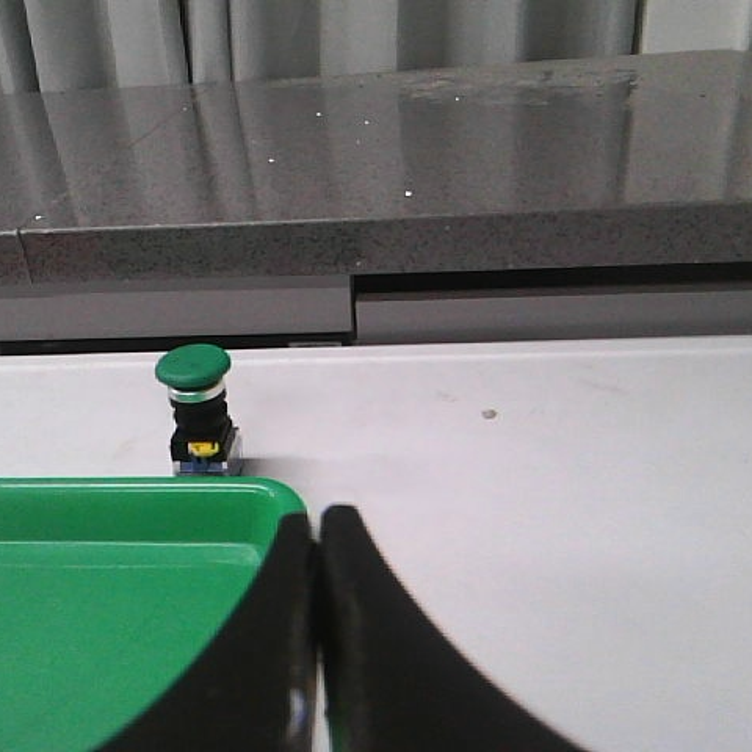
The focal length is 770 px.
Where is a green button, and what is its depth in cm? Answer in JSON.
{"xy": [193, 367], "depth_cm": 38.4}
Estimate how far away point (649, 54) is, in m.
0.99
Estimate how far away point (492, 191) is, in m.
0.53
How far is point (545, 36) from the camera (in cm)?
100.6
